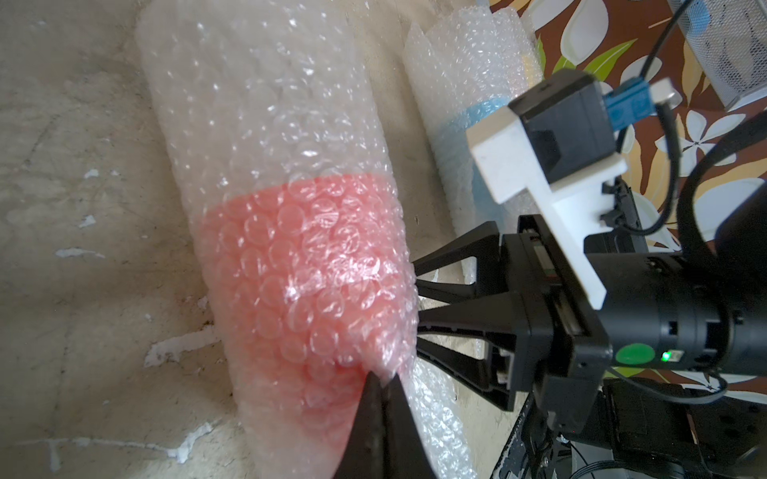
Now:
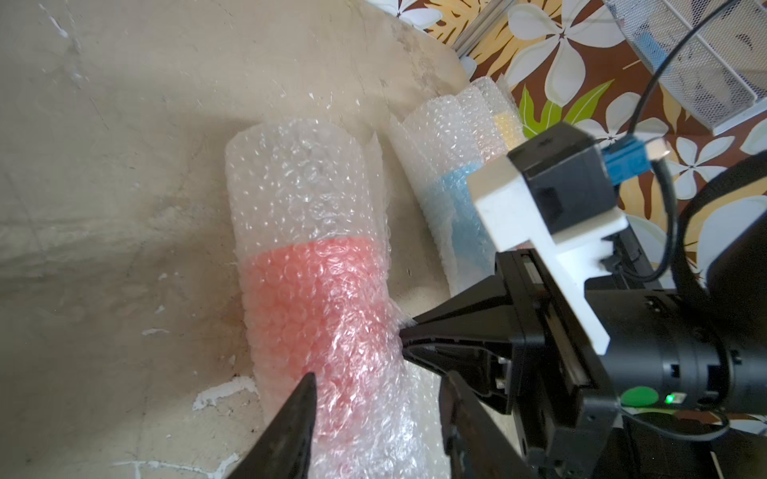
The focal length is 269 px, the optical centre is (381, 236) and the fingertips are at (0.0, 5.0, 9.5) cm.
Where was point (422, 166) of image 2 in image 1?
[444, 93]
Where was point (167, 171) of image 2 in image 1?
[95, 16]
